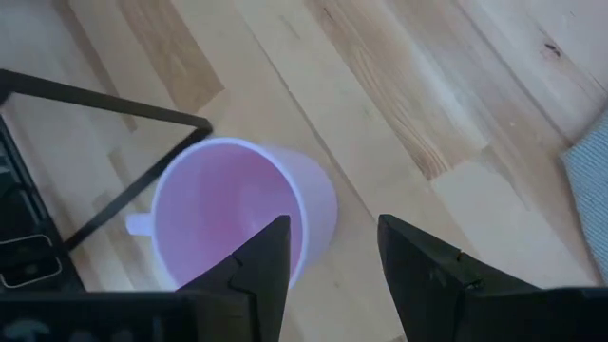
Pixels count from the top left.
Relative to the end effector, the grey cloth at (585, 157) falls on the right.
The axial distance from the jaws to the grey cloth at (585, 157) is 6.8 cm.
